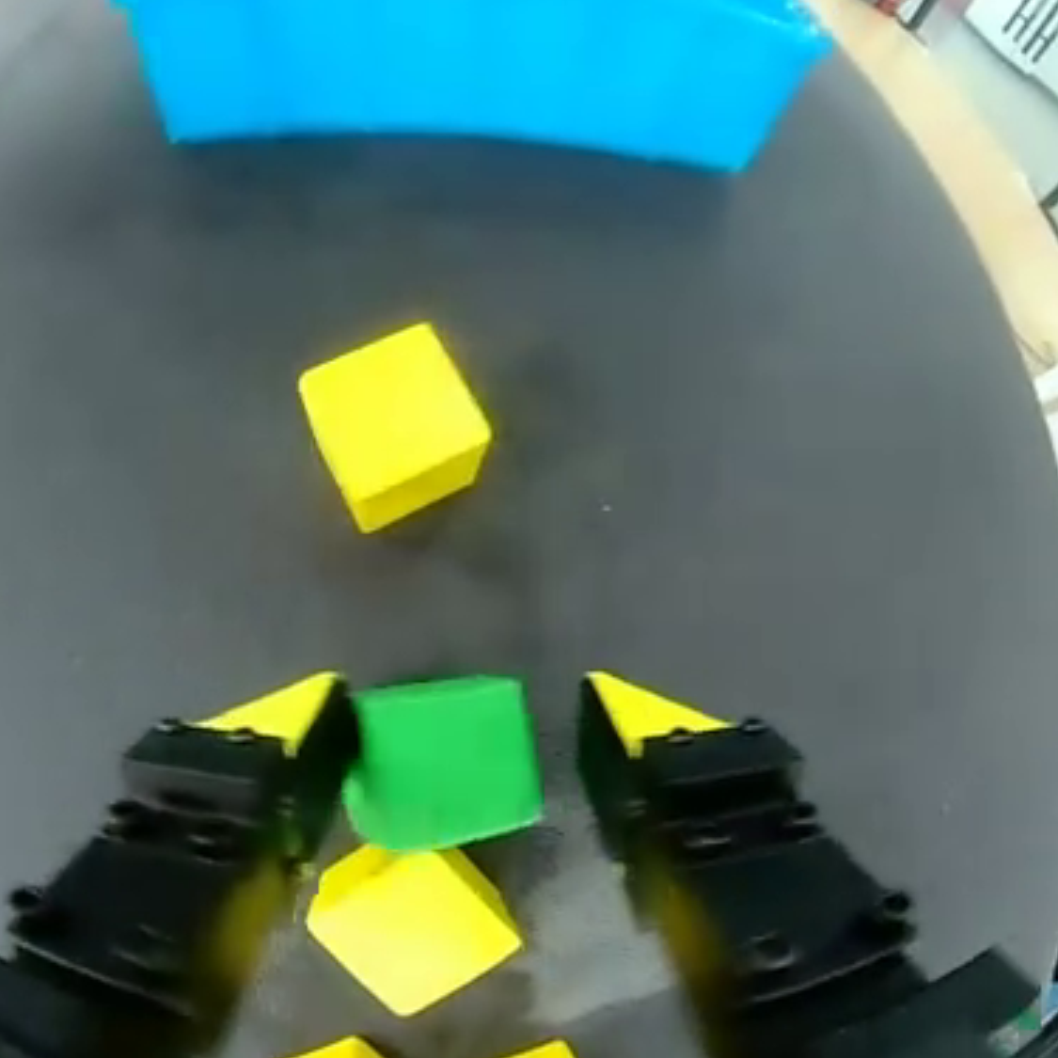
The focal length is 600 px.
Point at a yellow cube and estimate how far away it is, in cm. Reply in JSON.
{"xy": [399, 430], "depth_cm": 11.3}
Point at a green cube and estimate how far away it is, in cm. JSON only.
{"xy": [444, 777], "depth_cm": 9.1}
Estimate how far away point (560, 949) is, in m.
0.106
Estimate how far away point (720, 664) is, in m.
0.132
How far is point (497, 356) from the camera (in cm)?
15.3
